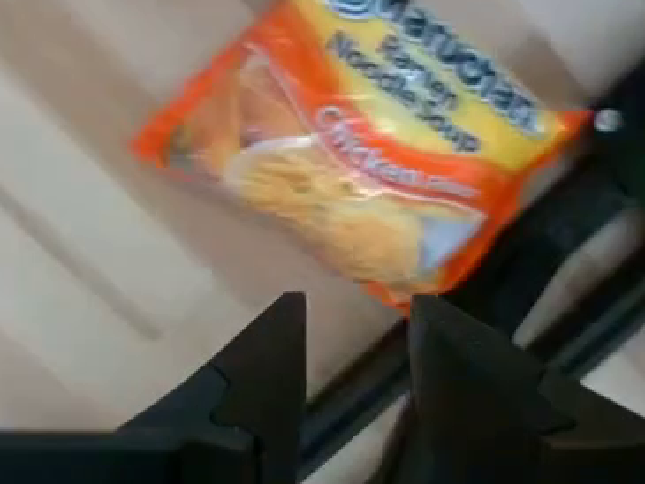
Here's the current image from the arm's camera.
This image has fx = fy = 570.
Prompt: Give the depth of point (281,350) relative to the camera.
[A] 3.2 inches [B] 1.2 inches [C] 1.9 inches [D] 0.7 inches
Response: A

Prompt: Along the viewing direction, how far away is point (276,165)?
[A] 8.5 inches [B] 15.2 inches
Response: A

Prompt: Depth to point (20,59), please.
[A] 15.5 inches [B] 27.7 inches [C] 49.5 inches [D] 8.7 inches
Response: D

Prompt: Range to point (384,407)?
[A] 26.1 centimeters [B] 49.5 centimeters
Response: A

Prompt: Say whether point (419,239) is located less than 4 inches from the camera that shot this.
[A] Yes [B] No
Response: B

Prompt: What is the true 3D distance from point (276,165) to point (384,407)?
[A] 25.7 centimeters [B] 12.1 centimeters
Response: B

